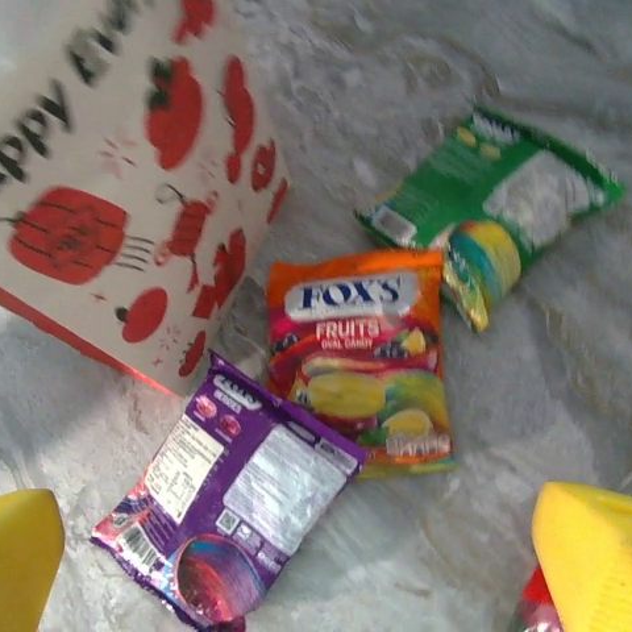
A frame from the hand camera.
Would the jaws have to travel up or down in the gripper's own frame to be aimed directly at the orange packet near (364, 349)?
down
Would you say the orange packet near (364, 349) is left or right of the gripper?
right
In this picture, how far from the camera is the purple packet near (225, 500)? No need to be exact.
approx. 329 mm
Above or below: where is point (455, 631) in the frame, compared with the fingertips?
below
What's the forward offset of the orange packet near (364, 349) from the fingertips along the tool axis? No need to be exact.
approx. 244 mm
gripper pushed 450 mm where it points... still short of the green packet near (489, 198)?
no
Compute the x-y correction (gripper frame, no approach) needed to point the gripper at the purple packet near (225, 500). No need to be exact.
43 mm left, 175 mm down
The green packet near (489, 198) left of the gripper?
no
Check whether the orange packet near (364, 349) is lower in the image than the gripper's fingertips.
no
